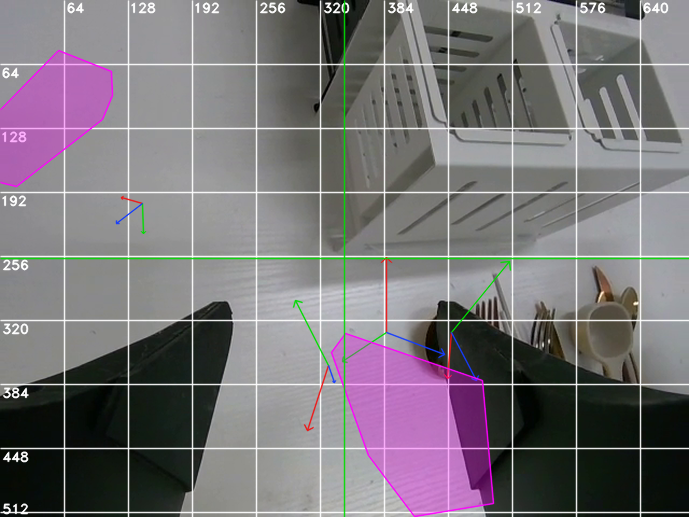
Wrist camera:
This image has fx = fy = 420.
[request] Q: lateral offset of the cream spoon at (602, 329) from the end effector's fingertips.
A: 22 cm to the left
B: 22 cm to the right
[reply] B: 22 cm to the right
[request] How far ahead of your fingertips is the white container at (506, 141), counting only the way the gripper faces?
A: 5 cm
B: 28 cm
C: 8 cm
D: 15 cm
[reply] C: 8 cm
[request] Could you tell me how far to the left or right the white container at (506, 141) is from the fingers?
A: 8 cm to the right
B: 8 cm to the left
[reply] A: 8 cm to the right
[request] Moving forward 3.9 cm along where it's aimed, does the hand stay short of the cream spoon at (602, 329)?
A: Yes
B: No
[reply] A: Yes
